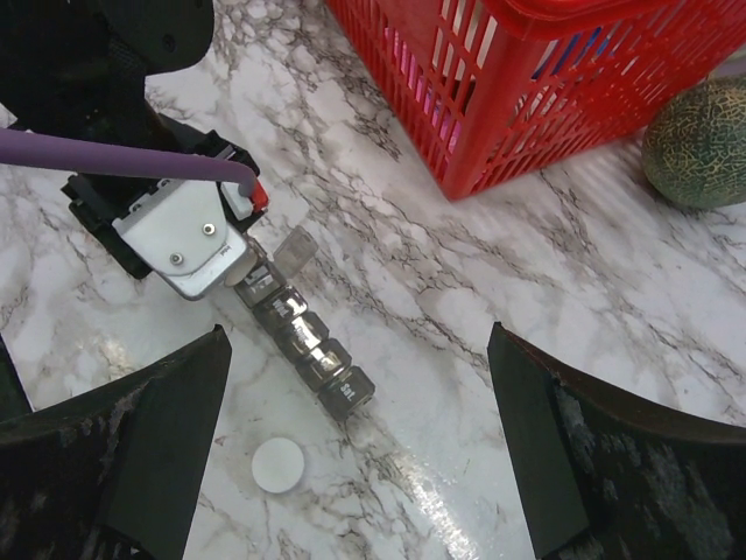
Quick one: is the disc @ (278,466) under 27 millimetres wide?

Nope

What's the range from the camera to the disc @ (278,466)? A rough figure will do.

About 34 centimetres

